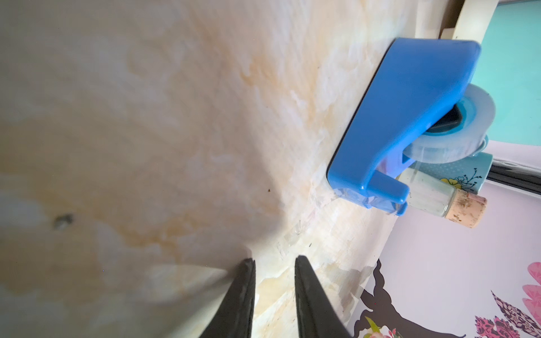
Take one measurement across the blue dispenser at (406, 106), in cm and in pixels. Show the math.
True span: about 10.5 cm
Endpoints: (361, 195), (441, 40)
Span in pixels = sqrt((441 - 361)^2 + (195 - 40)^2) = 174 px
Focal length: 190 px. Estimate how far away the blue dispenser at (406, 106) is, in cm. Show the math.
Distance from the camera = focal length * true span / span in pixels = 190 * 10.5 / 174 = 11.5 cm
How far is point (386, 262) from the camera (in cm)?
61.6
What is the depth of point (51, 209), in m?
0.039
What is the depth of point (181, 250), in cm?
6.5
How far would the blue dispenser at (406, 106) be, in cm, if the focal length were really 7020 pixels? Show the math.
Distance from the camera = focal length * true span / span in pixels = 7020 * 10.5 / 174 = 423.6 cm
